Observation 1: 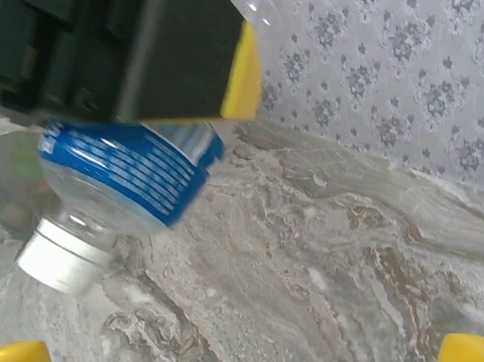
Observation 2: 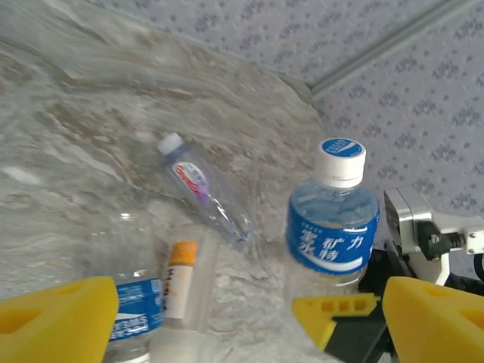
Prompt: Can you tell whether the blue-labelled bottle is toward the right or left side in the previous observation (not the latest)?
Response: left

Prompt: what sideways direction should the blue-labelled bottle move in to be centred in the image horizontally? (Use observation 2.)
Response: left

